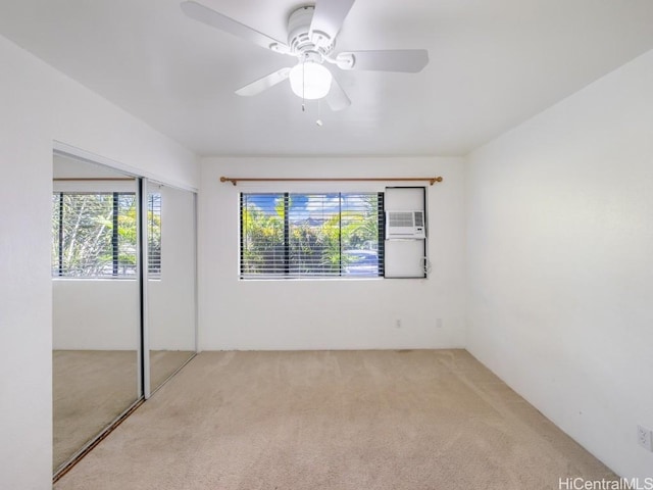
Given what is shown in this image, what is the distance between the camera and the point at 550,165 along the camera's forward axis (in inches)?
91.0

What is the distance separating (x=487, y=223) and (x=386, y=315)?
159cm

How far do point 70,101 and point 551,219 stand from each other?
344 cm

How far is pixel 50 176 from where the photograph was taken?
1.69 meters

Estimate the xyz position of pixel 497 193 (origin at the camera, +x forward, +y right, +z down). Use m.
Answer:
(3.05, 1.76, -0.53)

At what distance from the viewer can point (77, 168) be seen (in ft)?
6.48

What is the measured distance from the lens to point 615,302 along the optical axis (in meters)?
1.80

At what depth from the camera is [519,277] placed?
8.86ft

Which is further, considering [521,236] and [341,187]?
[341,187]

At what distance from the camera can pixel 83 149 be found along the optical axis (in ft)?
6.28

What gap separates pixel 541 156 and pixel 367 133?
1468mm

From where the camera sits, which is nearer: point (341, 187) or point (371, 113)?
point (371, 113)

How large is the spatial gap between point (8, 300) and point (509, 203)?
3.67m

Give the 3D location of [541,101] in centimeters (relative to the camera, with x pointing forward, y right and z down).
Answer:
(219, 159, -106)

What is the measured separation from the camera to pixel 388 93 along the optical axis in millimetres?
2029

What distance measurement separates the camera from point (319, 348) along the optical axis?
3.71m

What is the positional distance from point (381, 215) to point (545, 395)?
240 cm

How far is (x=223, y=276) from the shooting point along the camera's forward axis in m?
3.70

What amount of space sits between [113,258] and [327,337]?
242 centimetres

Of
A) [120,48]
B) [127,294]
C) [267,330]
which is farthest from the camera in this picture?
[267,330]

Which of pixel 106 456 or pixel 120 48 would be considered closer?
pixel 120 48

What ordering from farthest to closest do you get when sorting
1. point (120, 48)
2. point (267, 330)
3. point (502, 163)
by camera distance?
point (267, 330) → point (502, 163) → point (120, 48)

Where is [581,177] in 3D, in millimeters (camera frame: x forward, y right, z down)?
(2043, 1755, -468)
